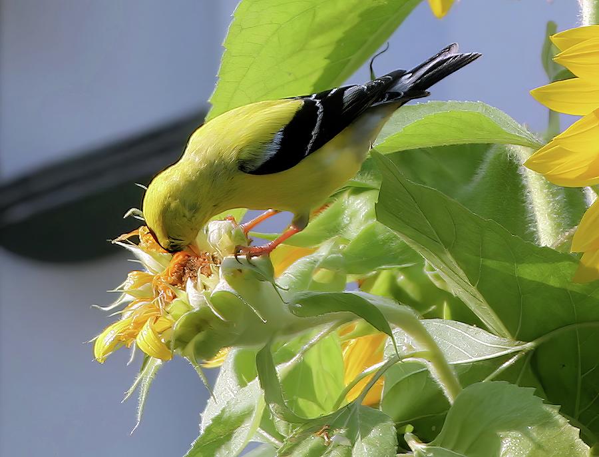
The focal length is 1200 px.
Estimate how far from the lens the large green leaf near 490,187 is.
416mm
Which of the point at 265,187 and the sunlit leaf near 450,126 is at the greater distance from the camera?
the point at 265,187
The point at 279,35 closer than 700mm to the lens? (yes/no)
yes
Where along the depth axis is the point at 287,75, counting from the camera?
411mm
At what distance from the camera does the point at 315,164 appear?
444mm
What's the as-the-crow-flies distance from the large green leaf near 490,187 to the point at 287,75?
80mm
